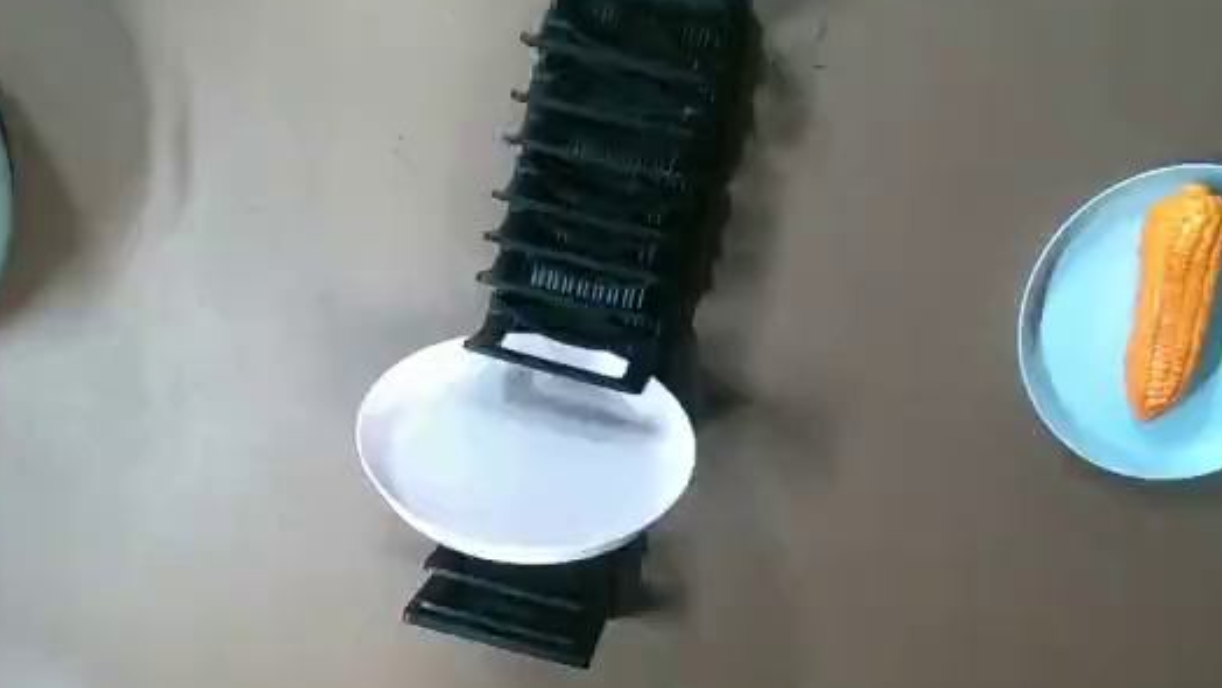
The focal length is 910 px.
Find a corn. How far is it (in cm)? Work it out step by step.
Position in the image: (1169, 295)
Edge pixels: (1162, 413), (1190, 186)
Apparent size = sqrt((1190 - 1162)**2 + (413 - 186)**2) = 229 px
True size ~ 12.8 cm
Distance from the camera = focal length * true size / apparent size = 910 * 12.8 / 229 = 50.9 cm
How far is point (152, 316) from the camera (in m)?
0.600
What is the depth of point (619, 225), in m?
0.517
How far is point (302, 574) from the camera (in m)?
0.636
